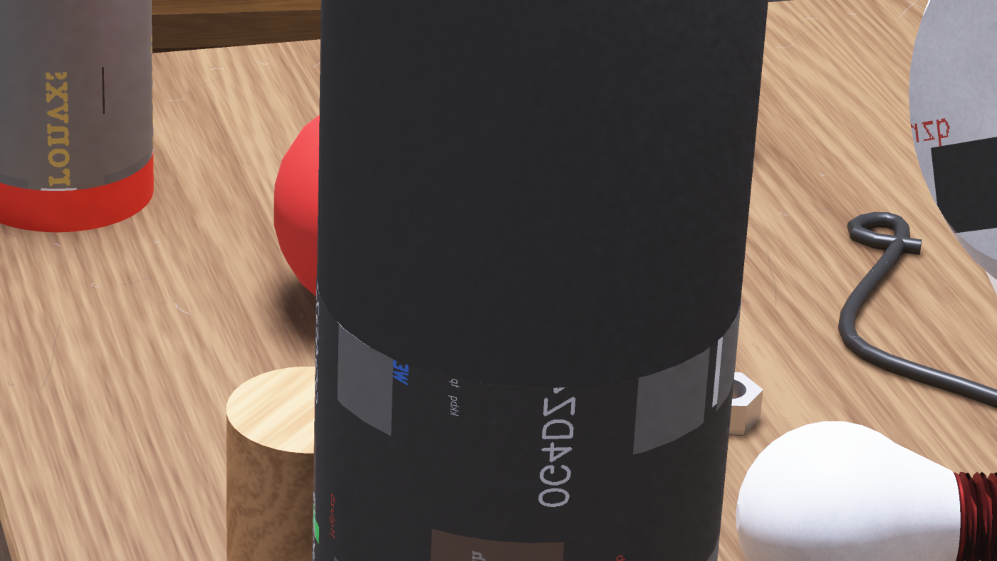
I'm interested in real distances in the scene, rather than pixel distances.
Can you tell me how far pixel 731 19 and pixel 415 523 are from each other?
0.12 meters

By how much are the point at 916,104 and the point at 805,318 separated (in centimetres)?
43.5

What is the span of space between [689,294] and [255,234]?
40.0 centimetres

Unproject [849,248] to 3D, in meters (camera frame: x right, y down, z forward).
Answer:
(0.115, -0.011, 0.978)

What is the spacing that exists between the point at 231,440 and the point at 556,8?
0.19m

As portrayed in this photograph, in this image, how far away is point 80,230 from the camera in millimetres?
965

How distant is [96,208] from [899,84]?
0.31m

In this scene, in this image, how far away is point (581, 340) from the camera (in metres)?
0.58

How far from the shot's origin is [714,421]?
2.010ft

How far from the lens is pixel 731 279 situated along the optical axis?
600 millimetres

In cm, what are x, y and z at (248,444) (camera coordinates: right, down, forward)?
(-5.8, 3.8, 68.9)

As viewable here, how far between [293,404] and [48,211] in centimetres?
28.0

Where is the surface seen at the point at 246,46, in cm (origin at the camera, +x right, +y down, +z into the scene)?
(-9.3, -8.6, 109.9)

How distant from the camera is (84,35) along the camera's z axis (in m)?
0.93

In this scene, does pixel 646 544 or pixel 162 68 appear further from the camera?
pixel 162 68

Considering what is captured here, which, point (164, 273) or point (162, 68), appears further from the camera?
point (162, 68)

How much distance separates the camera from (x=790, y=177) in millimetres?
1022

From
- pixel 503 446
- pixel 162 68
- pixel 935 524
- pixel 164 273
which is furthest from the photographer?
pixel 162 68

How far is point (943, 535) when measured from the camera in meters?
0.77

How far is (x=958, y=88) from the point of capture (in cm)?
49.2

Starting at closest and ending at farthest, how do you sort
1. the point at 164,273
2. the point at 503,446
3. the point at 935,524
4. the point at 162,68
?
the point at 503,446
the point at 935,524
the point at 164,273
the point at 162,68

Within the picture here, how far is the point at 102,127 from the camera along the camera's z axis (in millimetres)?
952
